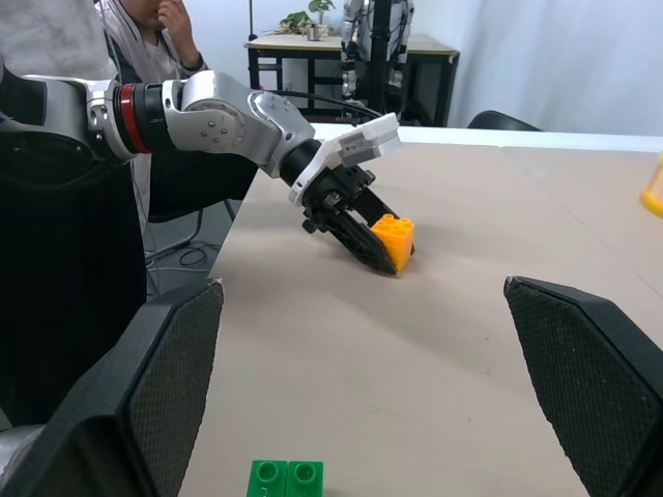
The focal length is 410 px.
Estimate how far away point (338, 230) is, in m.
0.35
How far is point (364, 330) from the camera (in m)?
0.29
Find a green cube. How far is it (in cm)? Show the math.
Pixel: (267, 473)
Endpoints: (250, 478), (286, 478)
Size in the image = 286 - 250 = 36 px
Actual size ~ 1.4 cm
Distance = focal length * actual size / size in the image = 410 * 1.4 / 36 = 15.9 cm
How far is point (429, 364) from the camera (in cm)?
25.9
